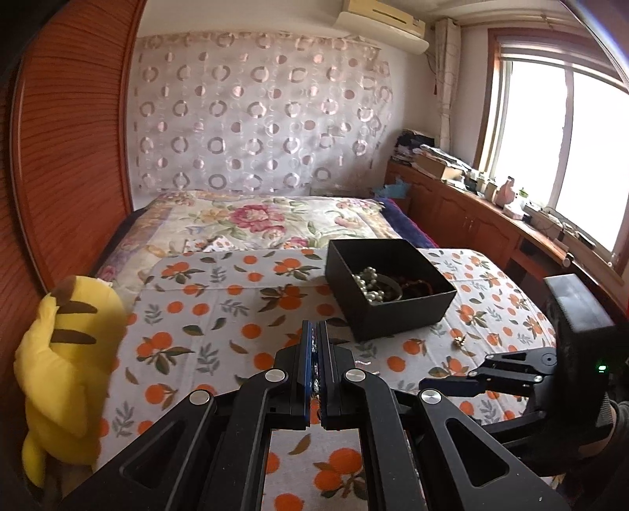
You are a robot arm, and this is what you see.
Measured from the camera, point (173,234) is 83.9cm away.
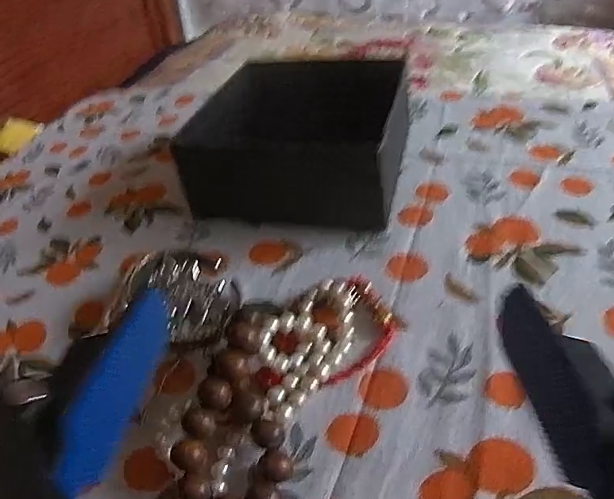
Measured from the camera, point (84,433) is 7.7cm away.
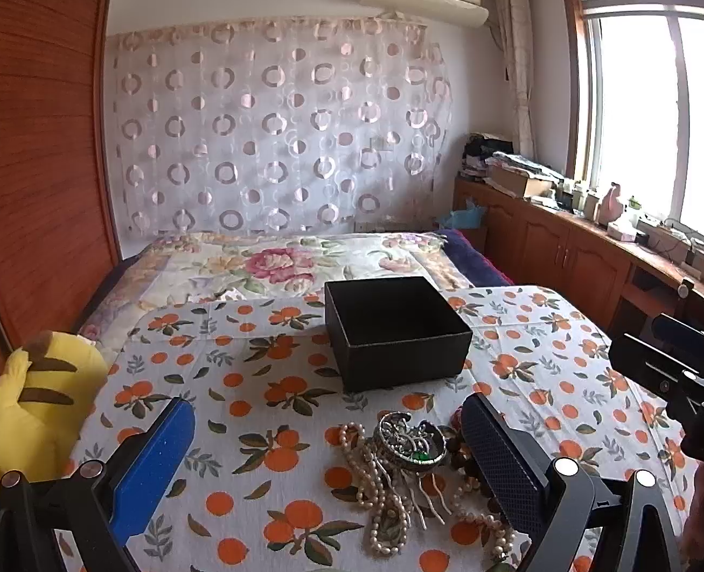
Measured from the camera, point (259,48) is 162.3cm away.
